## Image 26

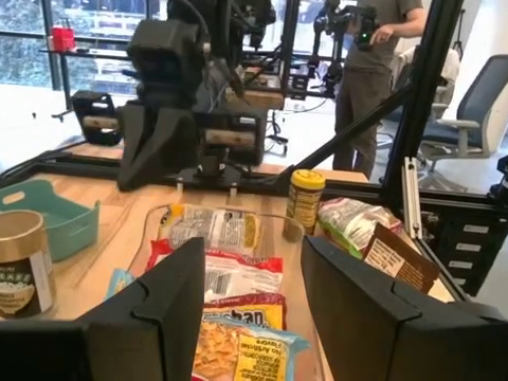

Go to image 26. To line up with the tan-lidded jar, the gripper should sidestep left.
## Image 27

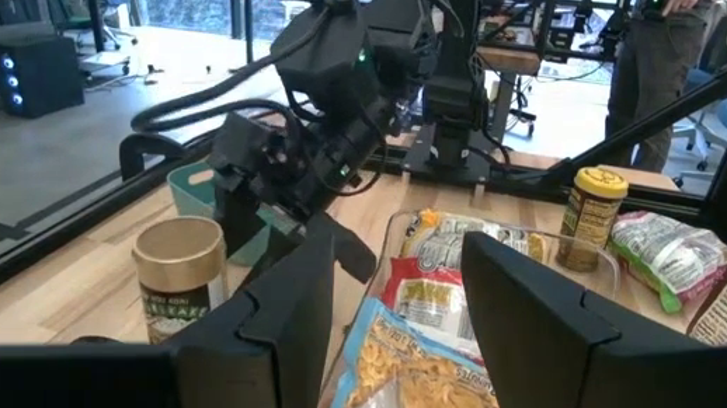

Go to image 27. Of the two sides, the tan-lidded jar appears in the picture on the left.
